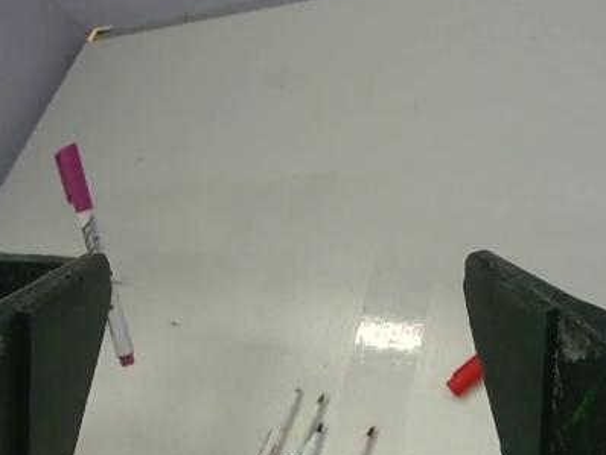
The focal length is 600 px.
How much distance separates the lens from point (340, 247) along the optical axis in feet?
1.57

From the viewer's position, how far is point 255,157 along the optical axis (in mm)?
573

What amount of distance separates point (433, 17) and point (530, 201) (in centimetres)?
23.1

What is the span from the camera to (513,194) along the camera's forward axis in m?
0.43

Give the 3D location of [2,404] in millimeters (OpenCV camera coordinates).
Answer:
(-48, 28, 95)

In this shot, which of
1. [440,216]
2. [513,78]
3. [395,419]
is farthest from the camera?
[513,78]

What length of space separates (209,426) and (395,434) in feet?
0.47

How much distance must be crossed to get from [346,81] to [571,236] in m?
0.26

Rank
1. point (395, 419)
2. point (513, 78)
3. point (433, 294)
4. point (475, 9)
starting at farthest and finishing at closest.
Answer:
point (475, 9) > point (513, 78) > point (433, 294) > point (395, 419)

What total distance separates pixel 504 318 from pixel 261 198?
0.43 metres

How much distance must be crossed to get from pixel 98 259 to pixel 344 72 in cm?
47.3

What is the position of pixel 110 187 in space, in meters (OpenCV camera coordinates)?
(-0.210, -0.044, 0.647)

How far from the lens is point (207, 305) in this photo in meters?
0.51

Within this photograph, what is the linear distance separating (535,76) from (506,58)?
0.112ft

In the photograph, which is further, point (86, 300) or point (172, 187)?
point (172, 187)

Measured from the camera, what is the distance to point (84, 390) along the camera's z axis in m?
0.13

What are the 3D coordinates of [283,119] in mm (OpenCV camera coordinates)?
(-19, -106, 582)

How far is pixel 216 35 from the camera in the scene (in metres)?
0.71

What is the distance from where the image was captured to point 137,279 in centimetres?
55.6

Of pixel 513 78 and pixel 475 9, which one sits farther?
pixel 475 9

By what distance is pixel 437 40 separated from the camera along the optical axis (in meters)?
0.55

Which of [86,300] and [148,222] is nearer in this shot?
[86,300]

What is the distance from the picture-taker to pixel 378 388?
1.331 feet
